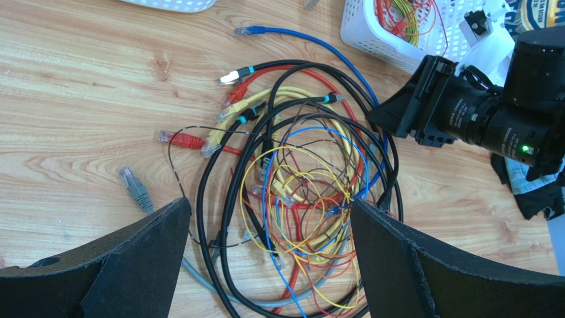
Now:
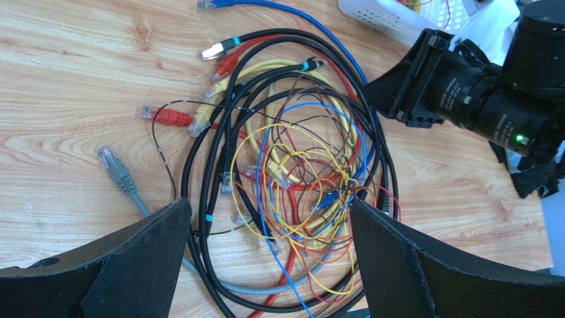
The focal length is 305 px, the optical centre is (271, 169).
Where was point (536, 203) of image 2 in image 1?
[542, 224]
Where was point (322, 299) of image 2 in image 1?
[327, 313]
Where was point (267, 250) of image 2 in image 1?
[271, 265]
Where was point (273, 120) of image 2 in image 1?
[278, 143]
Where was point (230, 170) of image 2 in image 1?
[239, 189]
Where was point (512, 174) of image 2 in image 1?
[516, 195]
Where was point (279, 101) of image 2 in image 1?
[286, 126]
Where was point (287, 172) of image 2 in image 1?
[291, 191]
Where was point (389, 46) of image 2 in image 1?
[390, 73]
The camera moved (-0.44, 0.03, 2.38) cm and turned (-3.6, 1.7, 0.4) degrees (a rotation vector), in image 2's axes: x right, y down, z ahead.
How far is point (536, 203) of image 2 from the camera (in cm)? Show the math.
Match in image 1: (542, 224)
Lens distortion: small
With the camera's turn undone = (542, 224) rotated by (3.6, -1.7, -0.4) degrees = (524, 201)
Shift in x = 524 - 536 = -12 px
Pixels from centre = 524 - 271 = 253 px
Depth = (focal length * move right - pixels from centre * move ahead) / shift = (305 * (-0.44) - 253 * 2.38) / (-12) = (-134.2 - 602.14) / (-12) = -736.34 / (-12) = 61.4 cm
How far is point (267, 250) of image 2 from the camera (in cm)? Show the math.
Match in image 1: (271, 265)
Lens distortion: small
With the camera's turn undone = (271, 265) rotated by (3.6, -1.7, -0.4) degrees = (263, 244)
Shift in y = 244 - 250 = -6 px, too small to triangulate
Estimated depth ≈ 31.4 cm
